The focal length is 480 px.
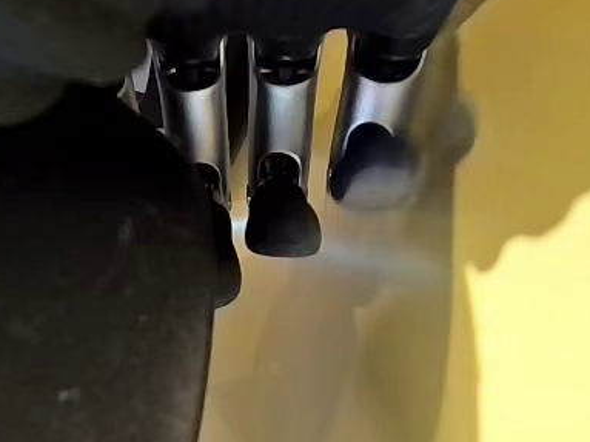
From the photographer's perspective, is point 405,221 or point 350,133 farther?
point 405,221

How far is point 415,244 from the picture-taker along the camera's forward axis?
142 mm

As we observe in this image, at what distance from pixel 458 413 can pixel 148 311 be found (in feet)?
0.31

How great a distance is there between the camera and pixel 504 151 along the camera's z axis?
0.13 meters

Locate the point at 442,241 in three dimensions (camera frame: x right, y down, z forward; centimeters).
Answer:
(4.0, 0.6, 13.6)

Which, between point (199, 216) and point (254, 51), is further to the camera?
point (254, 51)

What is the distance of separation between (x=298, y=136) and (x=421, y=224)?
0.154ft

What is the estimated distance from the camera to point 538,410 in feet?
0.36

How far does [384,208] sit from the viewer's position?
0.12 meters

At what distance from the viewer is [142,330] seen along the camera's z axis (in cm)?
5.7

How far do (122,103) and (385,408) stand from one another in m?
0.11

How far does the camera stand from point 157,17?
6.5 centimetres

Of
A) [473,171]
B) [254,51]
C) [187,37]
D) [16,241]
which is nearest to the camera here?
[16,241]

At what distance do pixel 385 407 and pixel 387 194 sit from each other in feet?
0.21

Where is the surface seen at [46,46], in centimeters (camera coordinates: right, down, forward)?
(-2.6, -1.8, 5.0)

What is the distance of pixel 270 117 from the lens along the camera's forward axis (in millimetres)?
116

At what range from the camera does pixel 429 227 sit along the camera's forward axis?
0.460 ft

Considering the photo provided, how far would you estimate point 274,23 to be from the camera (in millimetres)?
78

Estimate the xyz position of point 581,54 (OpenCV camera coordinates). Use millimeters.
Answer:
(64, -37, 120)

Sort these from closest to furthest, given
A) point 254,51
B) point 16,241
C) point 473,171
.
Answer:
point 16,241, point 254,51, point 473,171

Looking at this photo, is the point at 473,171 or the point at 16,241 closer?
the point at 16,241

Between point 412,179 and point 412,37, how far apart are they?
0.115ft
